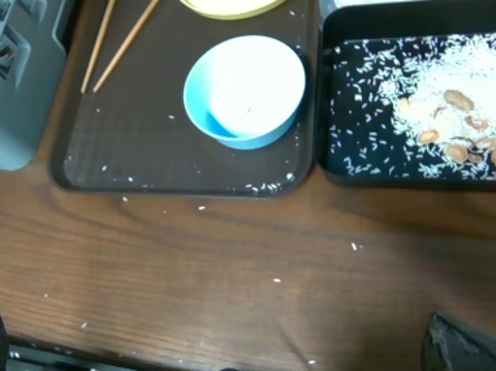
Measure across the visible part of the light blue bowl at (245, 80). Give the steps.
Real size ~ 11.4 cm
Edge pixels: (219, 141), (270, 38)
Size in the image = sqrt((270 - 219)**2 + (141 - 38)**2) = 115 px
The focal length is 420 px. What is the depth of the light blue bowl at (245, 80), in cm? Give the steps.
Depth = focal length * real size / size in the image = 420 * 11.4 / 115 = 41.6 cm
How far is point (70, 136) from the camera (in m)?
0.510
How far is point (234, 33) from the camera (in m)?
0.496
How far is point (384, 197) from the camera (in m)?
0.382
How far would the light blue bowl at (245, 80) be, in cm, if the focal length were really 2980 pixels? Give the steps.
Depth = focal length * real size / size in the image = 2980 * 11.4 / 115 = 295.4 cm
